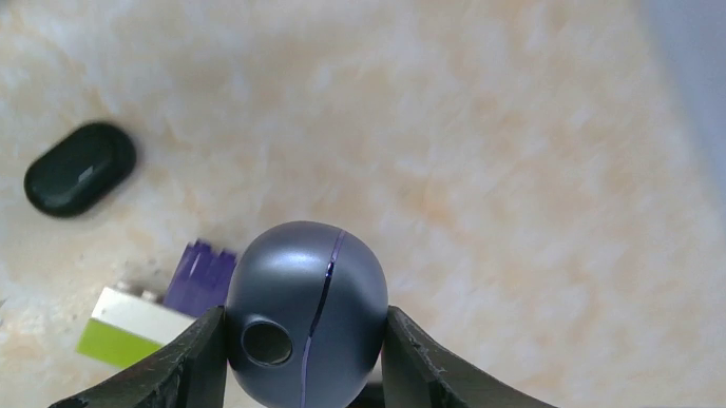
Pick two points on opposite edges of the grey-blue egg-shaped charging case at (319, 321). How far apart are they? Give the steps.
True size ≈ 4.5 cm
Edge pixels: (227, 300), (383, 337)
Size in the image = √((383 - 227)² + (337 - 300)²) = 160 px
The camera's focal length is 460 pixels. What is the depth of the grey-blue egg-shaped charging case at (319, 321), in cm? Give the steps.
Depth = focal length × true size / size in the image = 460 × 4.5 / 160 = 12.9 cm
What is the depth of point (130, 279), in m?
0.280
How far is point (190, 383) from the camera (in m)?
0.096
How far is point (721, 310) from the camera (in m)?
0.377
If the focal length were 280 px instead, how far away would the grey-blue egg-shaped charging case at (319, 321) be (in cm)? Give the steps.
Depth = focal length × true size / size in the image = 280 × 4.5 / 160 = 7.9 cm
